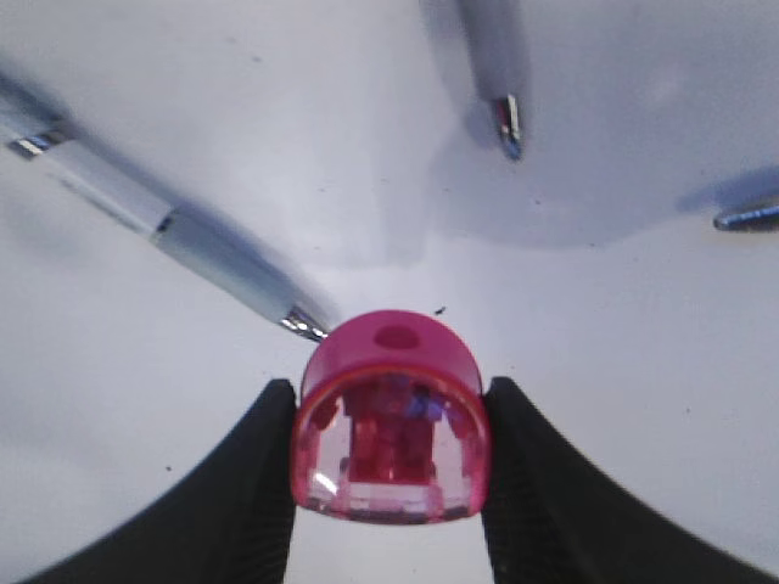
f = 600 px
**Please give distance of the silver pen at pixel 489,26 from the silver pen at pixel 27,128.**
approximately 11.3 centimeters

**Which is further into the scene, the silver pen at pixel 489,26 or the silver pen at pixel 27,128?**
the silver pen at pixel 27,128

